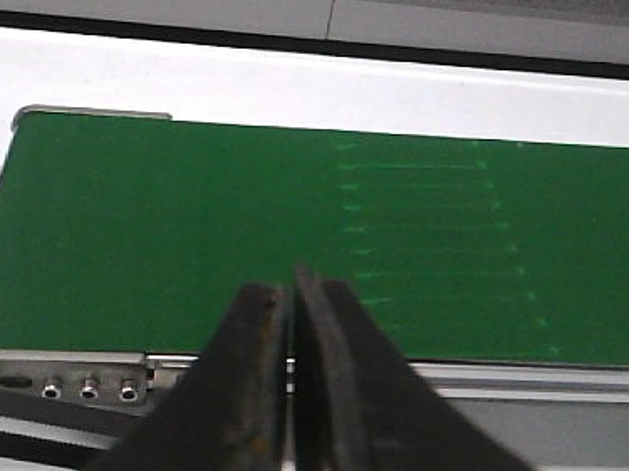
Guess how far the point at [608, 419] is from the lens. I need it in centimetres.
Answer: That's 37.5 centimetres.
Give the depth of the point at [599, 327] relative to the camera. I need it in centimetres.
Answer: Roughly 36.7 centimetres from the viewpoint.
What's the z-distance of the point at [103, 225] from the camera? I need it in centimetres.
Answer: Approximately 37.1 centimetres.
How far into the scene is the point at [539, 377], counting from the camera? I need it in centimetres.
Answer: Approximately 34.9 centimetres.
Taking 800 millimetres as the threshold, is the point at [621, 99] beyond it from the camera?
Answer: no
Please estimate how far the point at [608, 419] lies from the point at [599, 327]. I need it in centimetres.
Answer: Around 4.1 centimetres, point to point.
